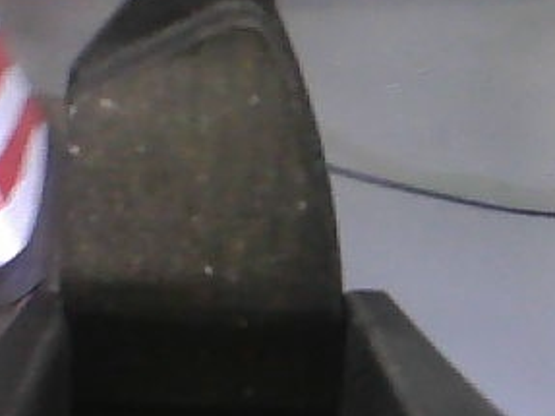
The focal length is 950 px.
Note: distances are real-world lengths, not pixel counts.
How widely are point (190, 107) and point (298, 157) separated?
0.57 inches

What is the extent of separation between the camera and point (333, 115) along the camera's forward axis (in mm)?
1409

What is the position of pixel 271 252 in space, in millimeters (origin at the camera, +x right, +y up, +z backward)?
(-1, -5, -116)

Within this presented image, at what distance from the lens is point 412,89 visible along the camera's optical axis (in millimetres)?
1448

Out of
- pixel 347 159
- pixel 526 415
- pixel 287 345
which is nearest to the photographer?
pixel 287 345

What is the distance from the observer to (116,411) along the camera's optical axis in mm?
119

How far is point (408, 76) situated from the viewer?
1.46 m

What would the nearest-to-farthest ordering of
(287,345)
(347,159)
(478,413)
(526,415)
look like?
(478,413) → (287,345) → (526,415) → (347,159)

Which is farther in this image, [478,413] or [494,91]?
[494,91]

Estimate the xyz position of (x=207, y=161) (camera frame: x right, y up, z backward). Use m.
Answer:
(-0.008, 0.006, -0.115)

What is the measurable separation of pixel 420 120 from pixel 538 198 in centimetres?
19.7

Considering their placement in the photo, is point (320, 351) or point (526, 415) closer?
point (320, 351)

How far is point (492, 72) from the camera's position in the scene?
147.6cm

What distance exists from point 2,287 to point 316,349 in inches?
43.89

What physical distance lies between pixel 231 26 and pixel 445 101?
1354 millimetres

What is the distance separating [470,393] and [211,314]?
32 mm

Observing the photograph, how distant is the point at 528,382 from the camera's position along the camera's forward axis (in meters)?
1.22

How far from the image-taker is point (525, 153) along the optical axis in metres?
1.40

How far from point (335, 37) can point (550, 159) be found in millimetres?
366

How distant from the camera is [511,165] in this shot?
1391 mm

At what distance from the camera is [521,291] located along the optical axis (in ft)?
4.23

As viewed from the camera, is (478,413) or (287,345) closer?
(478,413)

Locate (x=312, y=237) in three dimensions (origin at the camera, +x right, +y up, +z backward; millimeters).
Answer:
(4, -3, -116)
